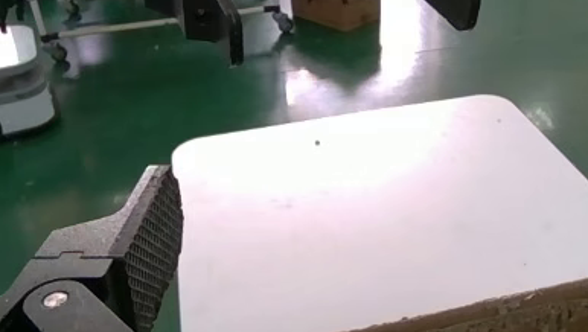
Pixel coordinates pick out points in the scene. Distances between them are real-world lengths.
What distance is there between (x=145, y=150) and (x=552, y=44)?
1663 millimetres

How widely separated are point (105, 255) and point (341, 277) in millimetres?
697

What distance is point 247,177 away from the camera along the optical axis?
3.227 feet

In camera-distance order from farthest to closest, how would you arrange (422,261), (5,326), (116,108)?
(116,108)
(422,261)
(5,326)

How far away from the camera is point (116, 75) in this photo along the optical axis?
8.936ft

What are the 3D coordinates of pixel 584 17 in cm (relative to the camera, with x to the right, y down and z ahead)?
(129.4, -66.3, 284.8)

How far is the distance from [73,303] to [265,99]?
7.826 feet

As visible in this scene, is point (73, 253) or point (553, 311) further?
point (553, 311)

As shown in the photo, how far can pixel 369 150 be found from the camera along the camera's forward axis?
1014 millimetres

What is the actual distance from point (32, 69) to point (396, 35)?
1.454 m

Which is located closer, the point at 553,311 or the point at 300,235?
the point at 553,311

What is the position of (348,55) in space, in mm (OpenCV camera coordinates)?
(227, -458, 2729)

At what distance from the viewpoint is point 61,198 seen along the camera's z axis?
204.5cm

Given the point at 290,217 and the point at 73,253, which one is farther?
the point at 290,217

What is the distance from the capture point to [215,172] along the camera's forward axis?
39.37 inches

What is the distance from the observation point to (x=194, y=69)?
2729mm

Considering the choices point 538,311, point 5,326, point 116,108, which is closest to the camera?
point 5,326

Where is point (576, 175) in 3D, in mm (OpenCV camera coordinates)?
(402, 14, 917)

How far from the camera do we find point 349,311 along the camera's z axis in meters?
0.749

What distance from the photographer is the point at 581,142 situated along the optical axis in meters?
2.074

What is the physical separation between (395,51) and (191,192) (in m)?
1.911

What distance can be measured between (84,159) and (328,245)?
5.118 feet

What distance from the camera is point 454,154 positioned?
985 mm
